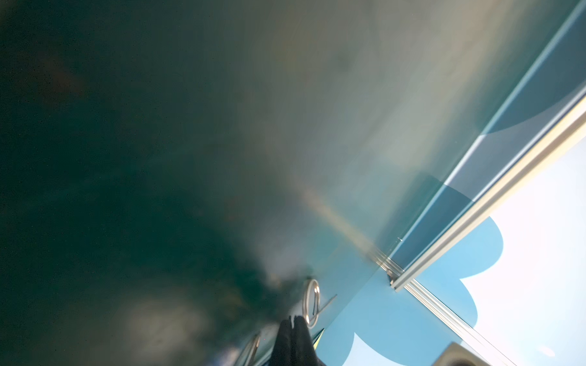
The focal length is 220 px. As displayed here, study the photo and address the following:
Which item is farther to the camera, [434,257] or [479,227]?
[434,257]

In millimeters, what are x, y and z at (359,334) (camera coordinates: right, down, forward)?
(213, 456, 663)

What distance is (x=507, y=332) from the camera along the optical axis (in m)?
0.562

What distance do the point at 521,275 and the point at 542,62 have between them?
40.7cm

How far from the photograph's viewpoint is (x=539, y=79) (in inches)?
12.34

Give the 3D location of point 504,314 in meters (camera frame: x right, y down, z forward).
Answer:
(0.552, 0.319, 0.541)

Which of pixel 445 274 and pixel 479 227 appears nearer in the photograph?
pixel 479 227

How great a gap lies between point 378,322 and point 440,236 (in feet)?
1.183

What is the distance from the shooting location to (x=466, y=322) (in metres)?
0.654

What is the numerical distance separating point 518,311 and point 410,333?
285 mm

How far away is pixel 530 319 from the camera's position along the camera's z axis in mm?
499

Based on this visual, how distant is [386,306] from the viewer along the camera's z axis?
70.6 centimetres

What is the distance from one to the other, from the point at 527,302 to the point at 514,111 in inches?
17.06

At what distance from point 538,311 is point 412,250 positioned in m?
0.277

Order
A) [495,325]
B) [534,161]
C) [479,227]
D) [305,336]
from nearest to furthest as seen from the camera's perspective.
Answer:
[305,336], [534,161], [479,227], [495,325]

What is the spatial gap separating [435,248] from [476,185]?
0.179 m

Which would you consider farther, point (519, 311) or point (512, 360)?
point (512, 360)

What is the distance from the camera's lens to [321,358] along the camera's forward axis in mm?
628

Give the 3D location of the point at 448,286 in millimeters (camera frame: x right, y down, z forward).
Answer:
(467, 291, 632)

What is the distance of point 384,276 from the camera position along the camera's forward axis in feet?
2.482

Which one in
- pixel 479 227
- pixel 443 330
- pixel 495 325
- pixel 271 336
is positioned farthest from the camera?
pixel 443 330

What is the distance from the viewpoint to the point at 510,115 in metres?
0.354

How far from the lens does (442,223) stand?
1.749 feet
